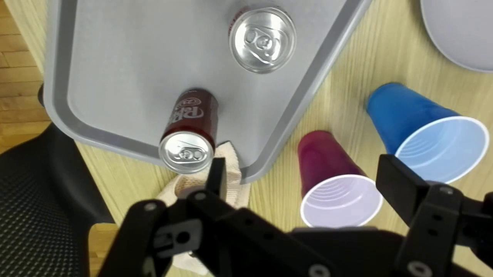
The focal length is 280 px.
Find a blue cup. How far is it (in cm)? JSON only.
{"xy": [437, 139], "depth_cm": 33.3}
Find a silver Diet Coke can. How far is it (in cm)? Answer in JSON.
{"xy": [260, 32], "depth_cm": 22.2}
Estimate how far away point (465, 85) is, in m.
0.374
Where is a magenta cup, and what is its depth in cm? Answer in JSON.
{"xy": [343, 199], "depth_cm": 36.7}
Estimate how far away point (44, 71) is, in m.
0.337
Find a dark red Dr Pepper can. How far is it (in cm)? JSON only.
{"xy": [187, 145], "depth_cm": 27.8}
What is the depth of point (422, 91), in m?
0.375
